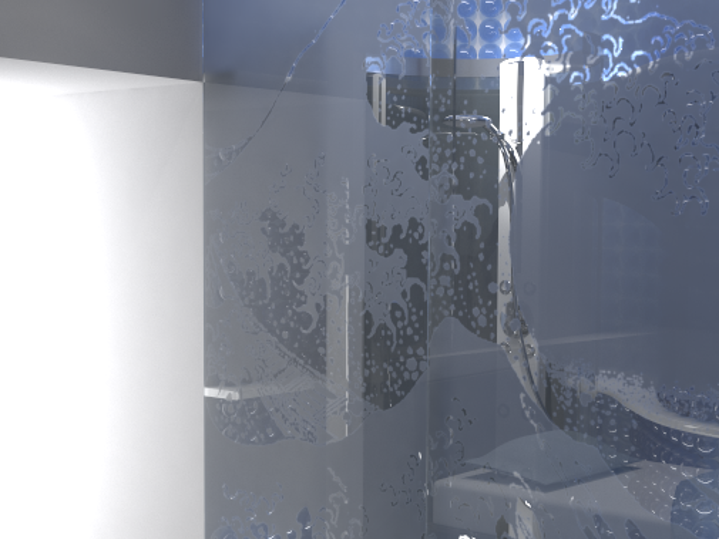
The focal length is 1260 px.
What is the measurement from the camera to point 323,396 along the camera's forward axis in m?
4.19

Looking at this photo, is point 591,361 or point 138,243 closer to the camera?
point 591,361

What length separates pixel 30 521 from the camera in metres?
5.29

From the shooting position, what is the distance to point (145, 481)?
4.81 metres

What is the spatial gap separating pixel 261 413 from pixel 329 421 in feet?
1.03

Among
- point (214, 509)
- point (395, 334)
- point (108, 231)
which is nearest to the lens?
point (395, 334)

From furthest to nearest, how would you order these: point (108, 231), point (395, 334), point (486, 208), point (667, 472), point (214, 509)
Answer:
1. point (108, 231)
2. point (214, 509)
3. point (395, 334)
4. point (486, 208)
5. point (667, 472)

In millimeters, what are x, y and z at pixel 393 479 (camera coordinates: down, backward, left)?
(673, -4012, -109)

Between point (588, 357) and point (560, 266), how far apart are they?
10.6 inches

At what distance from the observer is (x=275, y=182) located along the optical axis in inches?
169

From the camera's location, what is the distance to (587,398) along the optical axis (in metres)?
3.53

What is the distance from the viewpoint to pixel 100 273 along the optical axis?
495cm

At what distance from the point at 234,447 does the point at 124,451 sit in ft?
2.07

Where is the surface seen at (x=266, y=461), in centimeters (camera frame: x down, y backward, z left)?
(67, -437, 32)

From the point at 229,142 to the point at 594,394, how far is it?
165 centimetres

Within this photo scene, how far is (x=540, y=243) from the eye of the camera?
3.61m

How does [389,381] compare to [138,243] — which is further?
[138,243]

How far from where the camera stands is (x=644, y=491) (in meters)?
3.42

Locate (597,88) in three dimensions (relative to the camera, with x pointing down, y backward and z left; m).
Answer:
(-0.50, -3.48, -0.66)

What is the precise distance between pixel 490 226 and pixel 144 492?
191 cm

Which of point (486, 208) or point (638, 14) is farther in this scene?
point (486, 208)

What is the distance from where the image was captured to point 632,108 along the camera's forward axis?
3.41 m

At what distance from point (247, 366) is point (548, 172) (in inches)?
54.7
